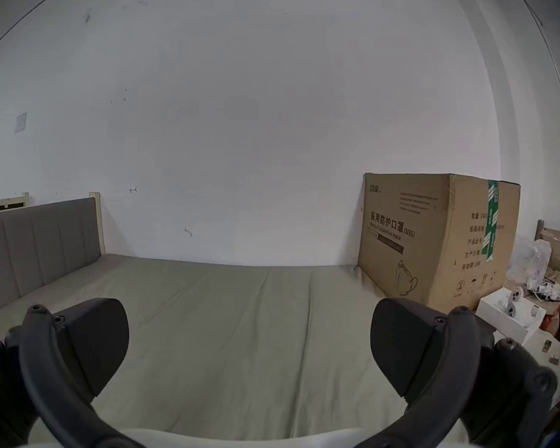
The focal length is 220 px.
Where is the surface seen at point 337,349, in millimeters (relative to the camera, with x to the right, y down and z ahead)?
(170, 351, 544)

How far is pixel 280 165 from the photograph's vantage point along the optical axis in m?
1.05

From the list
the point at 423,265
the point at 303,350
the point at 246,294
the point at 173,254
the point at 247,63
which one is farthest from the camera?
the point at 173,254

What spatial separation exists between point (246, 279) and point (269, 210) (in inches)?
14.00

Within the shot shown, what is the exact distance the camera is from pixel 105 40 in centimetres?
75.2

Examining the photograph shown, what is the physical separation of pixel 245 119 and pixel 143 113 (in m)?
0.58

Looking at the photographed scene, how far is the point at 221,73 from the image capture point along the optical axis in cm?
91.5

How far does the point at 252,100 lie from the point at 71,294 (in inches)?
48.16

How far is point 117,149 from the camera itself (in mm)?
946

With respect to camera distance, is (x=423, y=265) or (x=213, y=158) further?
(x=213, y=158)

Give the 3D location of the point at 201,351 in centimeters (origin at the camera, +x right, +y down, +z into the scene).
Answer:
(-19.5, 35.0, 49.8)

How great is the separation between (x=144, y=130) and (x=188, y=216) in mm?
542

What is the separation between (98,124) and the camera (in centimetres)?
89.4

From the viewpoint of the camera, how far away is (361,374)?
17.57 inches

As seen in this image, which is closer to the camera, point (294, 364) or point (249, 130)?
point (294, 364)

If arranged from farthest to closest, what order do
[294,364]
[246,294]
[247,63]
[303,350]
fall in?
[247,63], [246,294], [303,350], [294,364]

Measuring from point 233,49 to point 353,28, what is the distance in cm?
73.7

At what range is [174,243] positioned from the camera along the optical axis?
1088 millimetres

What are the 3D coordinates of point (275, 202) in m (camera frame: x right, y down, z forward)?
(-0.019, -0.108, 1.085)

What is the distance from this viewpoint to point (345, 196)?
1109 mm

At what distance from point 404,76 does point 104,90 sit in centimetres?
184.6

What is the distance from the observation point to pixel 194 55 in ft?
2.86

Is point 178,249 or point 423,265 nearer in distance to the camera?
point 423,265
